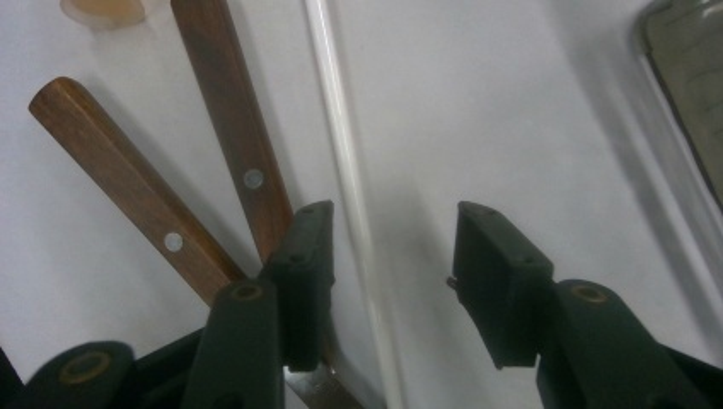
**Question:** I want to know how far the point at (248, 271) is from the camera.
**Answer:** 12.5 cm

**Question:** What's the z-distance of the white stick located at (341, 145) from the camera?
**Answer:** 12.5 cm

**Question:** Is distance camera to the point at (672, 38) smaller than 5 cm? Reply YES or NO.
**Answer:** NO

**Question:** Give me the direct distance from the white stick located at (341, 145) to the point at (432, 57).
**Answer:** 4.3 cm

